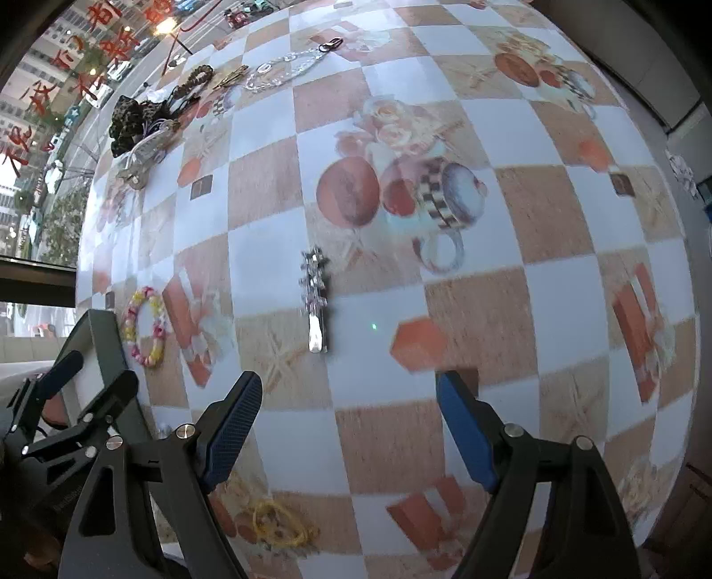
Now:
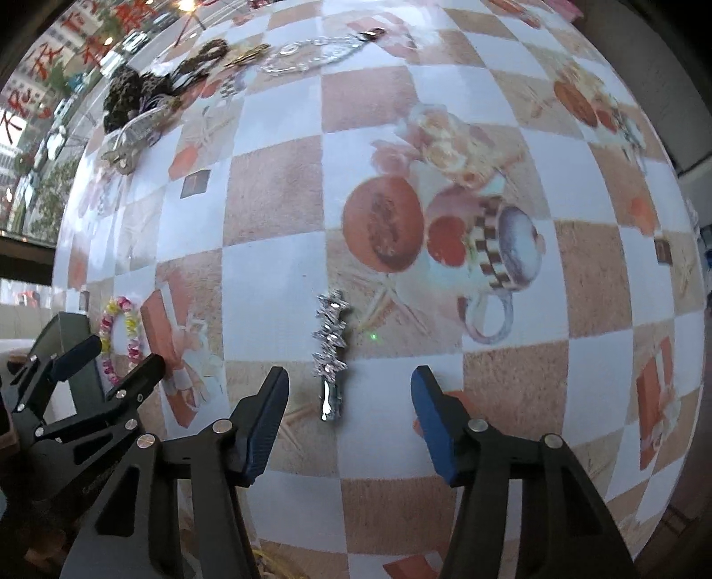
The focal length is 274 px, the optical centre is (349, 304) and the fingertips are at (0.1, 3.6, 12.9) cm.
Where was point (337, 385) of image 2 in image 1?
[321, 320]
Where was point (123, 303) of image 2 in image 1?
[147, 291]
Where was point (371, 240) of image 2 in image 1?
[339, 207]
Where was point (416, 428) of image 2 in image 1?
[393, 353]
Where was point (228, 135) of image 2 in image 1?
[224, 145]
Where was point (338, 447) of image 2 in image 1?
[330, 377]
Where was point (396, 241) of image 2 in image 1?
[358, 204]
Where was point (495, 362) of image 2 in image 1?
[454, 290]
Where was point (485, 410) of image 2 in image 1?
[453, 335]
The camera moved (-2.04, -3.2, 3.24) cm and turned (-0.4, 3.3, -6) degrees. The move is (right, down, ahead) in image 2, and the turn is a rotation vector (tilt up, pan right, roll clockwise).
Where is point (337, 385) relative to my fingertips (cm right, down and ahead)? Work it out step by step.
Match in image 1: (321, 320)
Lens distortion: small
Without the rotation = (321, 320) rotated by (0.4, -3.3, 6) degrees = (304, 314)
Parallax in y = 314 − 385 = -71 px
Pixels from centre = 314 − 304 = 10 px
Depth = (focal length × move down − pixels from centre × move ahead) ÷ parallax = (274 × (-3.2) − 10 × 3.24) ÷ (-71) = (-876.8 − 32.4) ÷ (-71) = -909.2 ÷ (-71) = 12.8 cm
Right of the camera = (x − centre x) × depth ÷ focal length = (337 − 349) × 12.8 ÷ 274 = -0.6 cm
Down from the camera = (y − centre y) × depth ÷ focal length = (385 − 304) × 12.8 ÷ 274 = 3.8 cm
Offset = (right, down, depth) − fingertips = (-0.6, 3.8, 12.8) − (0.1, 3.6, 12.9) = (-0.7, 0.2, -0.1) cm
If I closed now, would that point be between the fingertips? yes
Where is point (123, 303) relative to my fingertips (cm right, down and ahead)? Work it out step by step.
Match in image 1: (147, 291)
Lens distortion: too large to triangulate
Estimated depth ≈ 15.7 cm
Right of the camera ≈ -17.3 cm
Down from the camera ≈ -0.1 cm
Offset = (right, down, depth) − fingertips = (-17.3, -0.1, 15.7) − (0.1, 3.6, 12.9) = (-17.4, -3.7, 2.8) cm
If I closed now, would that point be between the fingertips? no
